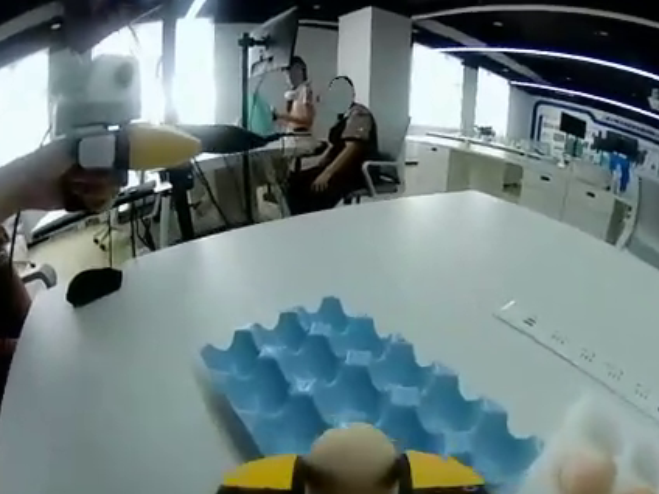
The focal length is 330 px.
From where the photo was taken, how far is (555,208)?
2.036 metres

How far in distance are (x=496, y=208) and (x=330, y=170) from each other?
127.0 centimetres

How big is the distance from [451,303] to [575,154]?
5.765 m

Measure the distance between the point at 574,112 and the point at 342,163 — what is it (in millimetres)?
6621

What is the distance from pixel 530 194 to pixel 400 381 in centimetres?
255.9

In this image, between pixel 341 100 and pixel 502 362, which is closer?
pixel 502 362

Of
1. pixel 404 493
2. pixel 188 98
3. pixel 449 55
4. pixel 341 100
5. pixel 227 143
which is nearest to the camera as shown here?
pixel 404 493

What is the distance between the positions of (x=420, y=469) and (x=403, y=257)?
0.413 m

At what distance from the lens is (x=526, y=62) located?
4.860 metres

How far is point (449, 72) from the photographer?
529.4 cm

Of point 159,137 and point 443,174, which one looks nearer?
point 159,137

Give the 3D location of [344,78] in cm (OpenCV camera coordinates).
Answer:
(7.8, -112.4, 195.1)

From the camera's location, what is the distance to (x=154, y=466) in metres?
0.167

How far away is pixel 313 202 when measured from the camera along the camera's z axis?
2092 mm

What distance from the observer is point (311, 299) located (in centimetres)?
37.7

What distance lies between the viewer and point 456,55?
529.4 cm

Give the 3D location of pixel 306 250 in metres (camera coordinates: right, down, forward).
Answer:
(-0.035, 0.006, 0.506)

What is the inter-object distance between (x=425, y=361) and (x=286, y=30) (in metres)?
1.675

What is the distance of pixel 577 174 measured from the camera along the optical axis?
1917 mm

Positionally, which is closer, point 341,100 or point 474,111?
point 341,100

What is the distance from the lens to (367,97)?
3.832 m

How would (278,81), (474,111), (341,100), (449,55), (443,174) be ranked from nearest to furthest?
(278,81), (341,100), (443,174), (449,55), (474,111)

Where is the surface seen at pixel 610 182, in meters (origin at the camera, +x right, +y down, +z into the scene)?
(1.984, -0.579, 1.679)
